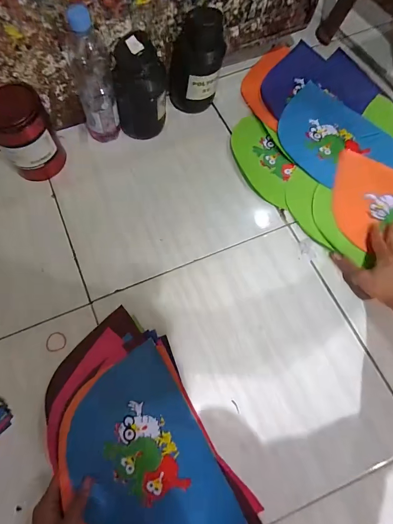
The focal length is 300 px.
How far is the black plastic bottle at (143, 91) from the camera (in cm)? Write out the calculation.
Opposite edges: (134, 31), (146, 139)
Real span ~ 21.3 cm
Span in pixels = sqrt((146 - 134)**2 + (139 - 31)**2) = 109 px
Depth = focal length * real span / span in pixels = 300 * 21.3 / 109 = 58.6 cm
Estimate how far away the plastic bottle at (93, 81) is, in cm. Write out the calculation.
Opposite edges: (77, 3), (105, 142)
Real span ~ 25.8 cm
Span in pixels = sqrt((105 - 77)**2 + (142 - 3)**2) = 142 px
Depth = focal length * real span / span in pixels = 300 * 25.8 / 142 = 54.5 cm
